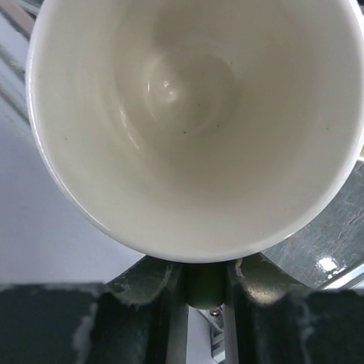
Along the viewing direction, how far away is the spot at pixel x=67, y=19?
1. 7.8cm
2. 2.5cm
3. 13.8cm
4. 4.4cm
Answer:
1
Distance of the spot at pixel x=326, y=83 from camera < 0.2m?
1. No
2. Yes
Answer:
2
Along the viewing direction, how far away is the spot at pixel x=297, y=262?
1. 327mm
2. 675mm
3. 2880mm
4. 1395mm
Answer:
1
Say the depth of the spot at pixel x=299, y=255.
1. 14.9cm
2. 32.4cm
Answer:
2
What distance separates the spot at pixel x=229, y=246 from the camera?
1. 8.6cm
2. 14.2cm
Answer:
1
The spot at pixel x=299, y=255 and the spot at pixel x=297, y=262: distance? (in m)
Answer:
0.008m.
